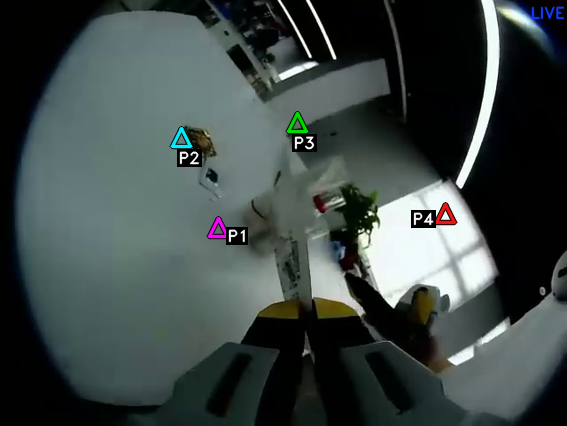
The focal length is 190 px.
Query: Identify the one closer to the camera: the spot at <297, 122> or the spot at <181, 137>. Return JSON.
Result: {"value": "spot at <181, 137>"}
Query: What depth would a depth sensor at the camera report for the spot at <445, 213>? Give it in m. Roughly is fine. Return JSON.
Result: {"value_m": 2.0}
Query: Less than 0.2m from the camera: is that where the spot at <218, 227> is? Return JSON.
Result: {"value": false}
